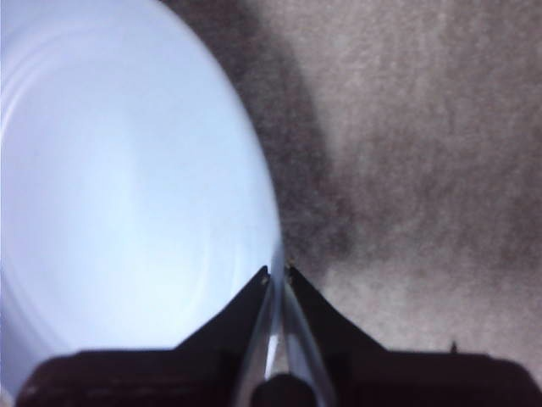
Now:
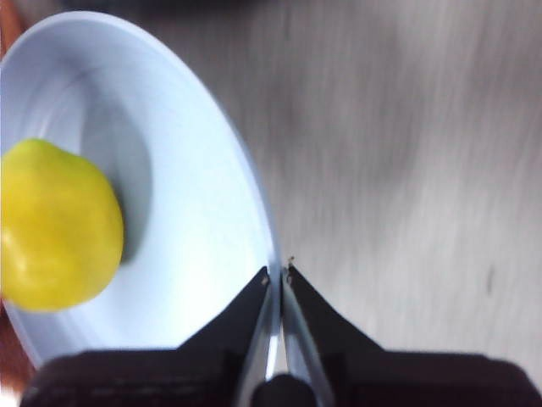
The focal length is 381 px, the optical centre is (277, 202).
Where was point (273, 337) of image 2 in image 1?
moved
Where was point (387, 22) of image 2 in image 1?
out of view
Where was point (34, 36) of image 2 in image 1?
out of view
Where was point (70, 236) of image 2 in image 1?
out of view
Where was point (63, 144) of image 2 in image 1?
out of view
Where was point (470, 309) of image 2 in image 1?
hidden
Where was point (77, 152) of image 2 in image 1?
out of view
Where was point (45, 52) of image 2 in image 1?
out of view
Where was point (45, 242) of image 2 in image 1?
out of view
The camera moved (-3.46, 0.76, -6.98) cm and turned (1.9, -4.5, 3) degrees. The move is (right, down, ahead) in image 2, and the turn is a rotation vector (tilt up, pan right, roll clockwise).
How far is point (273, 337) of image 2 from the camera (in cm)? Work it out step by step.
Same point in image 1: it moved, so can't triangulate
Depth ≈ 12.0 cm
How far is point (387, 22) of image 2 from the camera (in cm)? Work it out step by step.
Same point in image 1: out of view, so can't triangulate
Depth ≈ 19.4 cm
